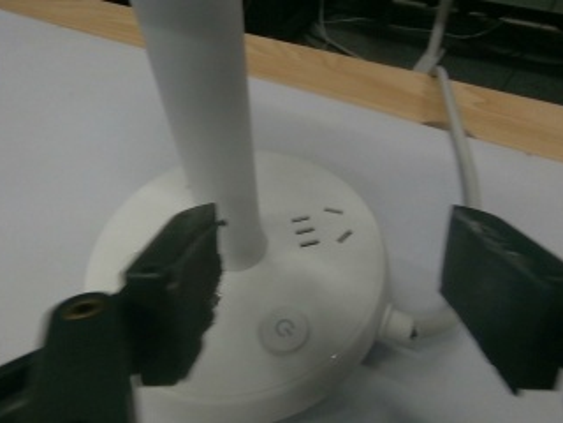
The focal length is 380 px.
Query: Compare the power button @ (284, 328) with the white stem @ (203, 113): which one is closer to the camera?
Result: The white stem
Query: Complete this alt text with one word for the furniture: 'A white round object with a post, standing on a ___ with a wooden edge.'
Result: Table
Query: What's the straight distance from pixel (412, 254) over to pixel (548, 80)? Measure in mm.
Result: 1530 mm
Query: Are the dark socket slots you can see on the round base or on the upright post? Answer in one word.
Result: Base
Query: Give me the depth of pixel (352, 110). Measure in mm.
Result: 256 mm
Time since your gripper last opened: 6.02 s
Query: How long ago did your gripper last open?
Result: 6.02 s ago
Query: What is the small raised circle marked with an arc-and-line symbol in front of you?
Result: It is a power button.
